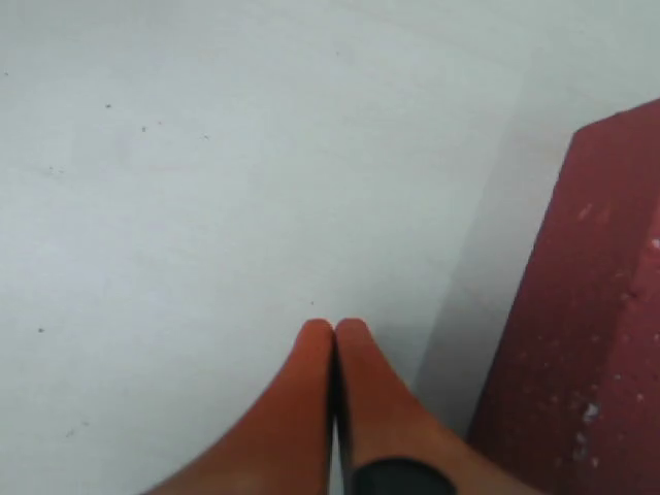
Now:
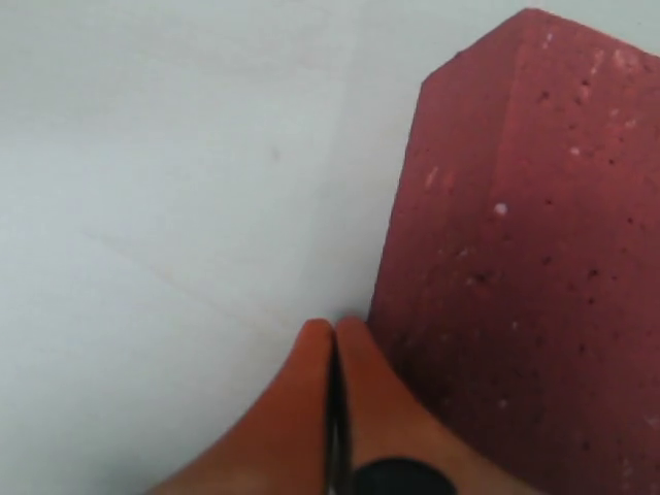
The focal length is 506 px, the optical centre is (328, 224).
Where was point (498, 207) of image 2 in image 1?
moved
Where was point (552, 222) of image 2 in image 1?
out of view
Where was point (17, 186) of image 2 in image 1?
[379, 218]
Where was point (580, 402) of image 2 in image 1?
out of view
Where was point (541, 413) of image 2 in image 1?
out of view
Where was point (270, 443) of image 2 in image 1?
on the gripper
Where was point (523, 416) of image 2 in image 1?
out of view
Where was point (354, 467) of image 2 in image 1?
on the gripper
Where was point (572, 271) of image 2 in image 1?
out of view
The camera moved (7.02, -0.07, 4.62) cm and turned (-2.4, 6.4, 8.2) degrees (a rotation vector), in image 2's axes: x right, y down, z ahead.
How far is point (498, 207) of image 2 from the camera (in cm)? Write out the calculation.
In image 1: it moved, so can't triangulate
Depth by eye ≈ 9.9 cm
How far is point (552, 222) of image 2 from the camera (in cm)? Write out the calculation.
In image 1: out of view, so can't triangulate
Depth by eye ≈ 10.1 cm
